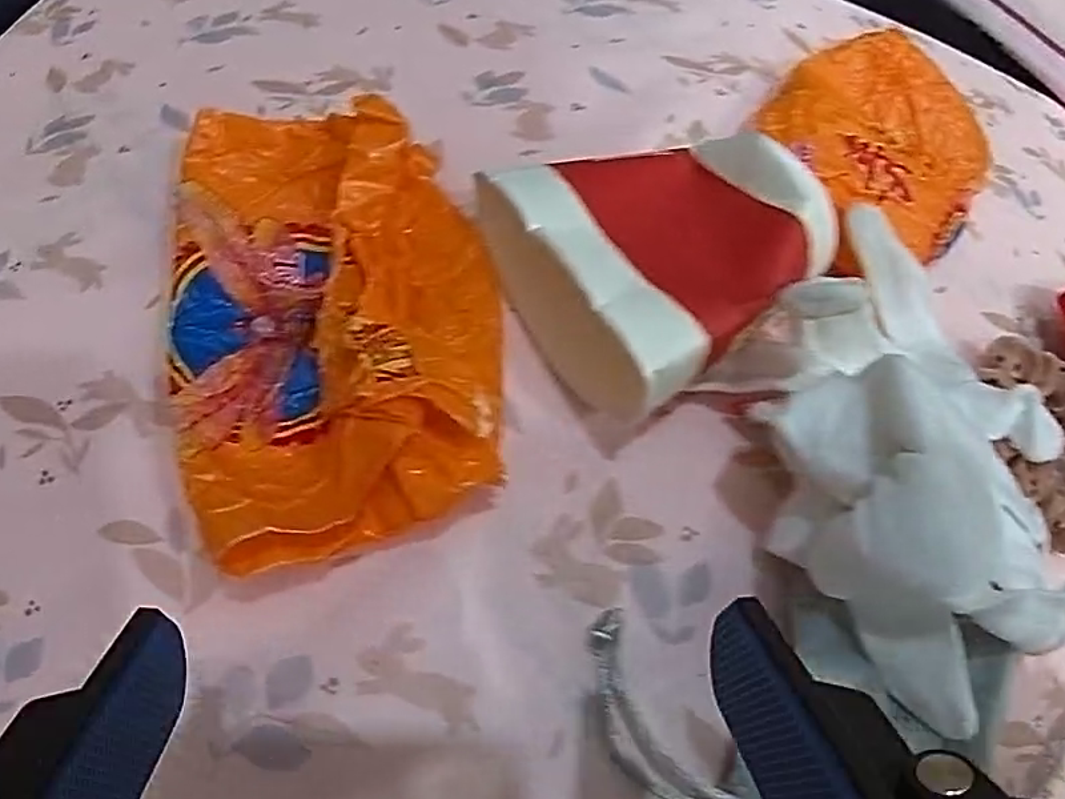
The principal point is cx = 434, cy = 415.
<question>How many cm is the flat orange wrapper from the camera along each axis? The axes are x right, y up, z backward; give signed x, y, z.</question>
<answer>[-3.1, 1.0, -21.0]</answer>
